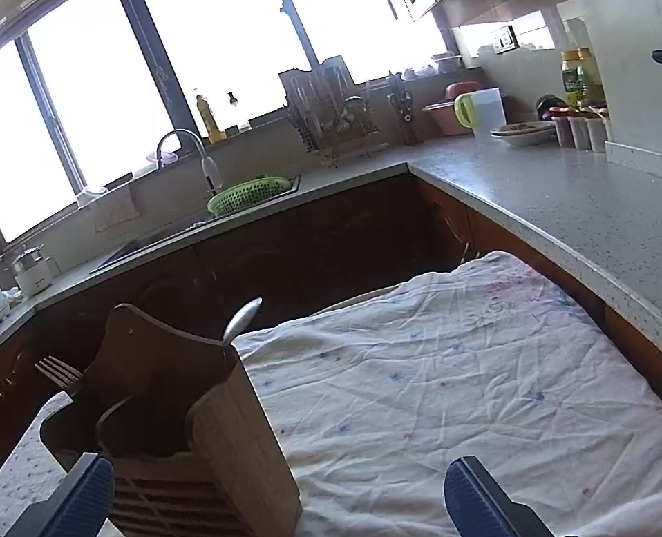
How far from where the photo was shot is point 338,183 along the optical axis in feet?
4.09

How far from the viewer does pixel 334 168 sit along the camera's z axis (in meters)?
1.53

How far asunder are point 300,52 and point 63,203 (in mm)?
1422

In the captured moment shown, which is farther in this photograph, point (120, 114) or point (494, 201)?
point (120, 114)

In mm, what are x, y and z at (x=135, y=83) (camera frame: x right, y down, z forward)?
(-897, -935, 1775)

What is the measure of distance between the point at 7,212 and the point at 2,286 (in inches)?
17.10

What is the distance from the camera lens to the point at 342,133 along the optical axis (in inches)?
60.57

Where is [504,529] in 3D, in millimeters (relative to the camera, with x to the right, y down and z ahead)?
(38, 52, 72)

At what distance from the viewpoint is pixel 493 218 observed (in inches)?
25.24

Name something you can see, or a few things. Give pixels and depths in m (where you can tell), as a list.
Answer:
- fork (59, 373): 0.267 m
- wooden utensil holder (192, 458): 0.195 m
- spoon (244, 317)
- L-shaped kitchen counter (579, 210): 0.507 m
- cloth (441, 403): 0.342 m

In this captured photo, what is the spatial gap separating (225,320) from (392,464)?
115.2 cm

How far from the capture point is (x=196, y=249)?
129.6 cm

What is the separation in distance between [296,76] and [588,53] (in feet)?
3.28

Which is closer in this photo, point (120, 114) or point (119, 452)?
point (119, 452)

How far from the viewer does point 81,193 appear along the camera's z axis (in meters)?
1.79

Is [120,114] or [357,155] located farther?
[120,114]

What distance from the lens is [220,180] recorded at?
162.7 cm

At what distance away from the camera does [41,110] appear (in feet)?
5.71
